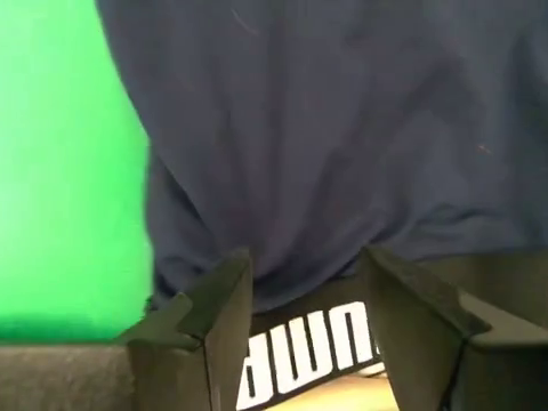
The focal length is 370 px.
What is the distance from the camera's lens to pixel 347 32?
0.130 meters

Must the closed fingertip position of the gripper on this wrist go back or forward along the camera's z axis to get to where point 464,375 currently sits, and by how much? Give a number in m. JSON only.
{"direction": "back", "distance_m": 0.051}

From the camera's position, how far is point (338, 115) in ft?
0.447

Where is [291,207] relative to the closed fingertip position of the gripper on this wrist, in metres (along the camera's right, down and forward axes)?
(-0.002, -0.018, 0.028)

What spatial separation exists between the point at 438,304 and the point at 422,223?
82 mm

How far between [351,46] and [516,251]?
4.22 inches

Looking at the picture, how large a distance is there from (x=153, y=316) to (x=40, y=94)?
9.6 centimetres

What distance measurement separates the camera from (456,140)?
0.144 meters

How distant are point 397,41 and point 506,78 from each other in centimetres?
4.7

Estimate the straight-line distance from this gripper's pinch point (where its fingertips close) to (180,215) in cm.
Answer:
5.2

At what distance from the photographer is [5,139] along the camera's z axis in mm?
122

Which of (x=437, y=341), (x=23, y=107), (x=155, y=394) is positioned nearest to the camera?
(x=155, y=394)

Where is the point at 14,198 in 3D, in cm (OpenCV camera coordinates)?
(-9.1, -0.3, 12.6)

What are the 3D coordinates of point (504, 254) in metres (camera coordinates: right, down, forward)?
(0.094, 0.020, 0.153)

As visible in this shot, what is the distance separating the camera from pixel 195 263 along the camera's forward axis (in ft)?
0.448

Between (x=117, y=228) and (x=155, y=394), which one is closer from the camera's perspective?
(x=155, y=394)

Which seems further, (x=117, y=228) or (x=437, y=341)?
(x=117, y=228)

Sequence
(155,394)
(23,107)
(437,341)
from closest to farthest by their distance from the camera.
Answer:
(155,394) < (437,341) < (23,107)

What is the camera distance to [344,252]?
142 mm

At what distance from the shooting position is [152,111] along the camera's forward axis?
12.5 centimetres

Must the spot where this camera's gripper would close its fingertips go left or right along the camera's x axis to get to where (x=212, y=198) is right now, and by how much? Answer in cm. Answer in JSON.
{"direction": "left", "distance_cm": 3.0}

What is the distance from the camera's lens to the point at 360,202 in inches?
5.63

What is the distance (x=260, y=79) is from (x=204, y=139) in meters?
0.029

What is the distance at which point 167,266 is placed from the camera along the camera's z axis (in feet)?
0.449

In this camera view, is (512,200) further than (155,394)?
Yes

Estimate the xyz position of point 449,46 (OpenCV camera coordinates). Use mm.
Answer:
(63, -57, 134)

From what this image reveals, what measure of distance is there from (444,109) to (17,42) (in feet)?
0.492
